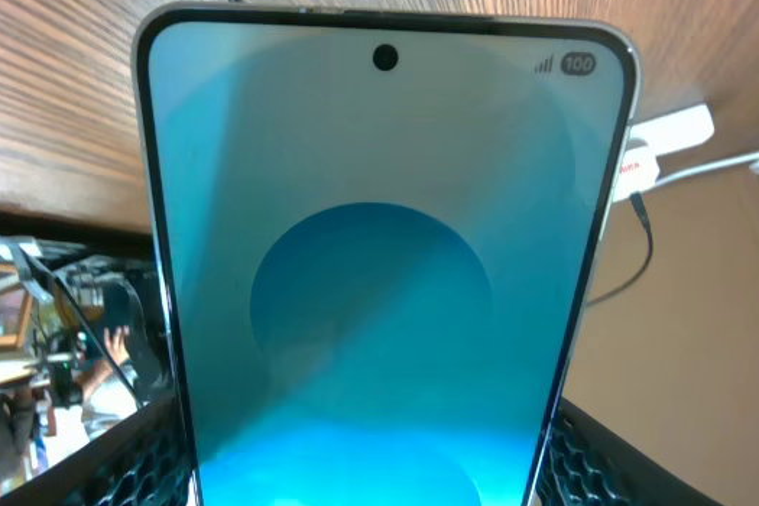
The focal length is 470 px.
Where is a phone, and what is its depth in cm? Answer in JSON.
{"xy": [382, 146], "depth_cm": 6.9}
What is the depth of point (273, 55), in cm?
6.4
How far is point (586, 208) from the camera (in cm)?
7.2
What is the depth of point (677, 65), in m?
0.330
